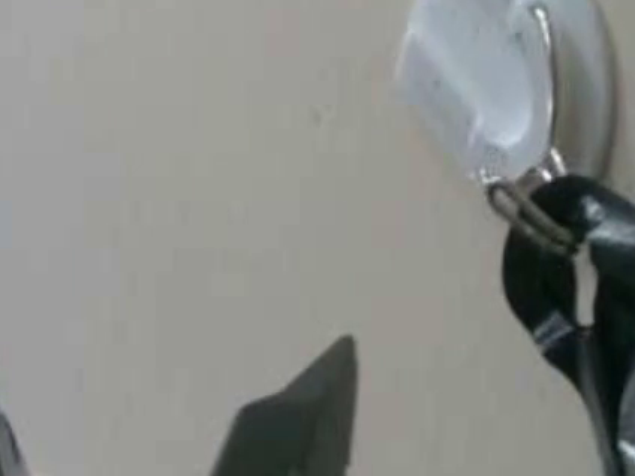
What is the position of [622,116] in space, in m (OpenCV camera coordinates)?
(0.058, -0.018, 0.134)

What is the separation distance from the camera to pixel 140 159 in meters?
0.331

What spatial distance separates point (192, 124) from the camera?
281 millimetres

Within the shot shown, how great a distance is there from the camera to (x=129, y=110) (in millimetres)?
331

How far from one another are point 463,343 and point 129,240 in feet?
0.732

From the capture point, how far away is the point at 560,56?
14.2 cm

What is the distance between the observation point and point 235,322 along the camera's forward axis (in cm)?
28.9

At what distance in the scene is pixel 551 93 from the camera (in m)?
0.144

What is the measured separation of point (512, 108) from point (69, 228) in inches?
13.32

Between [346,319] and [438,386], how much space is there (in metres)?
0.043

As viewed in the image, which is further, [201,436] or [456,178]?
[201,436]

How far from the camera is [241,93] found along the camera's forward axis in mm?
247

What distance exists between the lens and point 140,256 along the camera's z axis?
35.8 centimetres

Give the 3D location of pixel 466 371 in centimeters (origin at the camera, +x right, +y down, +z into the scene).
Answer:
(3.8, 2.6, 18.1)

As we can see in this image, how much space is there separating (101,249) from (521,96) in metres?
0.295

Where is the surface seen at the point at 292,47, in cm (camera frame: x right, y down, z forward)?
(-0.6, -4.1, 21.8)

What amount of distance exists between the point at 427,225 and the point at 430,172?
0.41 inches

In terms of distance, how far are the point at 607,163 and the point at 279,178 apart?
122 millimetres

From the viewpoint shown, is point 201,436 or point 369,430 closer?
point 369,430

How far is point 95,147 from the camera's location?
377 mm
